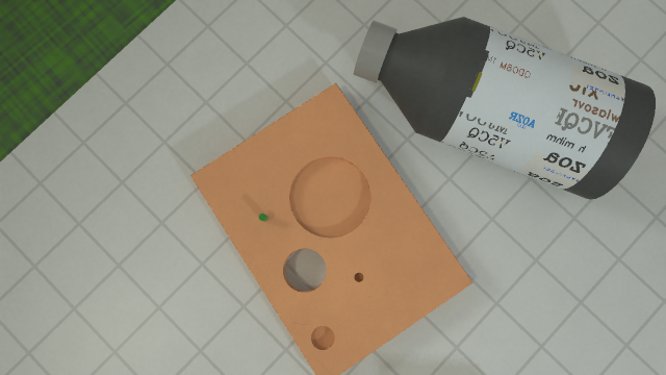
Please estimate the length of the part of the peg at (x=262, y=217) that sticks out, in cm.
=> 0.8
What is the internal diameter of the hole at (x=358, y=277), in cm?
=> 0.5
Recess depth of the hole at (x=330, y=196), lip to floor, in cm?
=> 0.5
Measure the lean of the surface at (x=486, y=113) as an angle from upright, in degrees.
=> 53
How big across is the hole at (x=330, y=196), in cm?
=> 4.5
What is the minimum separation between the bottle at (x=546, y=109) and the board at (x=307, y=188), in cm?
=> 1.4
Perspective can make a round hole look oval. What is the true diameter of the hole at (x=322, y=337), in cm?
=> 1.3
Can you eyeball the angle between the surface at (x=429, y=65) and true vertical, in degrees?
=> 53
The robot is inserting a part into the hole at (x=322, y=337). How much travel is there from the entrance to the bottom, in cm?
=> 0.4
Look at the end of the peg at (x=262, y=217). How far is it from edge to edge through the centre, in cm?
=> 0.4
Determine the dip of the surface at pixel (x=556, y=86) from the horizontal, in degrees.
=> 4
